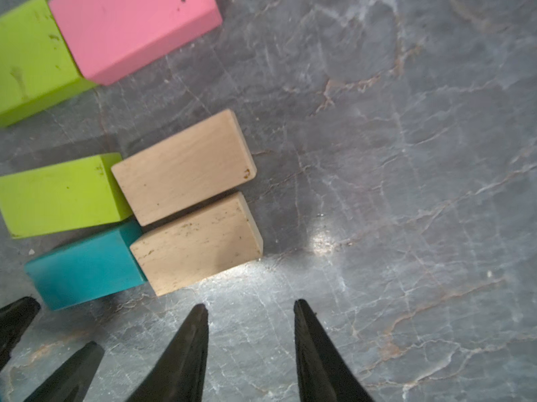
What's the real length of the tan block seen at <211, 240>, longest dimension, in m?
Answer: 0.062 m
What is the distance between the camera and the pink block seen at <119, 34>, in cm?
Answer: 8.7 cm
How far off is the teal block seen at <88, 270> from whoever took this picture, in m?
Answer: 0.119 m
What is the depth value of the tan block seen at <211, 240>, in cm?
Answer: 10.8 cm
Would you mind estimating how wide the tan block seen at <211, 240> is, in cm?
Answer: 3.1 cm
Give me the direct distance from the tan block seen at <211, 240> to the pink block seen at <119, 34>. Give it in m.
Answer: 0.087 m
